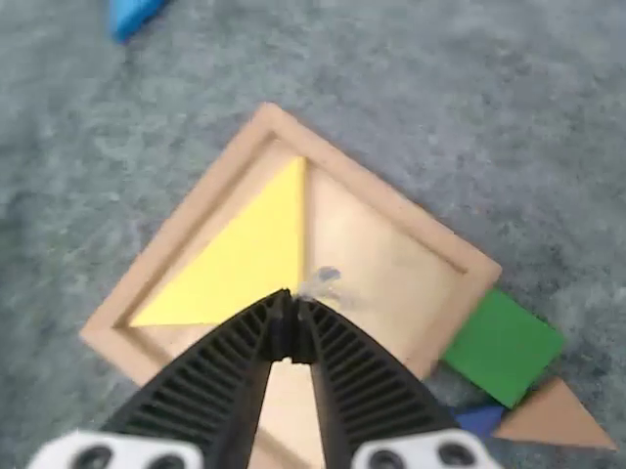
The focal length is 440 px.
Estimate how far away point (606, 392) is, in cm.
17.7
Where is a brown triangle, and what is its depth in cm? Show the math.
Pixel: (553, 419)
Opposite edges: (555, 445), (562, 381)
Apparent size = √((562 - 555)² + (445 - 381)²) = 64 px
Real size ≈ 2.6 cm
Depth = focal length · real size / apparent size = 440 · 2.6 / 64 = 17.9 cm
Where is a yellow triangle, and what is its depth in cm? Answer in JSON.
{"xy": [240, 258], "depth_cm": 19.4}
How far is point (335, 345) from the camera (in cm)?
10.7
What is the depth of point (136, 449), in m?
0.073
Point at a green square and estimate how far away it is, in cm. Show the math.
Pixel: (501, 344)
Opposite edges: (466, 321), (540, 374)
Apparent size = √((540 - 466)² + (374 - 321)²) = 91 px
Real size ≈ 3.5 cm
Depth = focal length · real size / apparent size = 440 · 3.5 / 91 = 16.9 cm
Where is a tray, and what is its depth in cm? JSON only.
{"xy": [174, 228], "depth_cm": 19.6}
